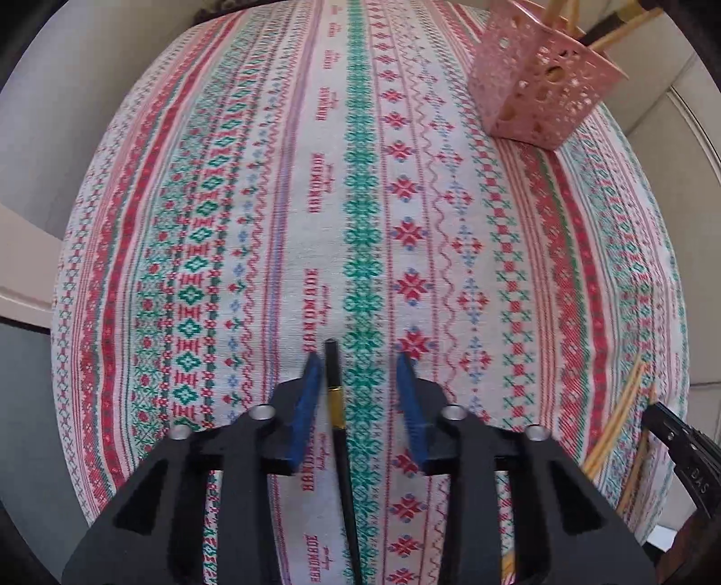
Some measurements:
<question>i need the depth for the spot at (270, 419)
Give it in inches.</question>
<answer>2.9 in</answer>
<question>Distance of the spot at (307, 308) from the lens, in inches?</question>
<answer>5.1 in</answer>
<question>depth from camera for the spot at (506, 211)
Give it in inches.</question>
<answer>5.6 in</answer>
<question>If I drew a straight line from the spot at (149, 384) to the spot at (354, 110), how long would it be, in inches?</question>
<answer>8.4 in</answer>
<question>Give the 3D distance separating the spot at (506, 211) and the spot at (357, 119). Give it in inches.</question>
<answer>4.4 in</answer>
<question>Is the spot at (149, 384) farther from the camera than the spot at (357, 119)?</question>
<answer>nope</answer>
